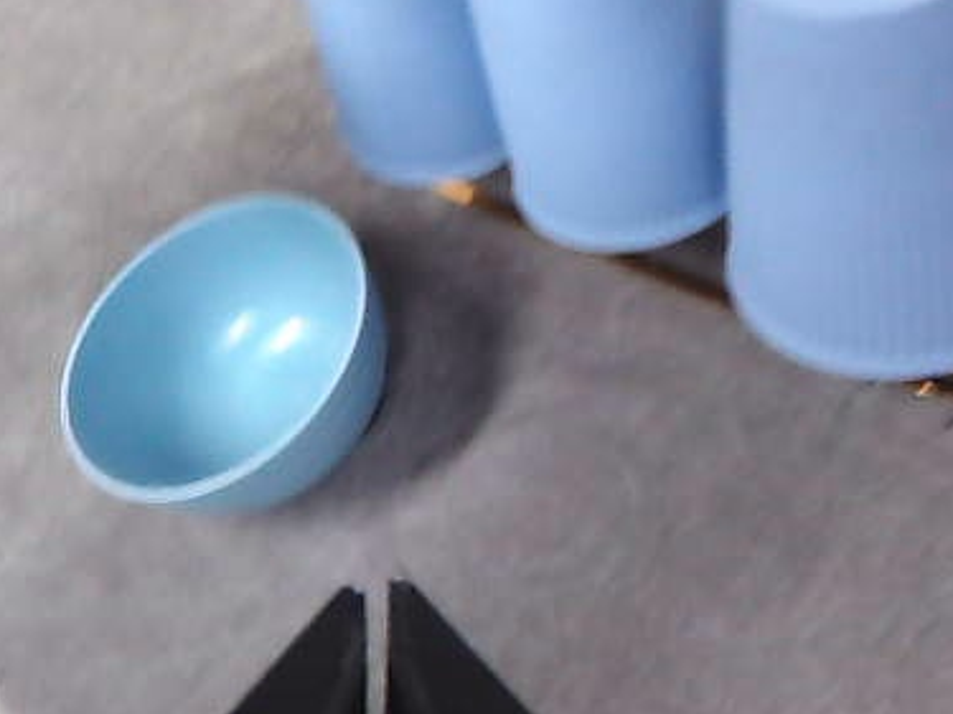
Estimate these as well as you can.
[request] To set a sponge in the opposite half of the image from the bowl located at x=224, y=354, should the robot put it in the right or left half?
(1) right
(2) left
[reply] 1
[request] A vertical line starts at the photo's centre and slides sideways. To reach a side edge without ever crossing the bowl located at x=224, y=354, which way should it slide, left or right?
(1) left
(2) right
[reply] 2
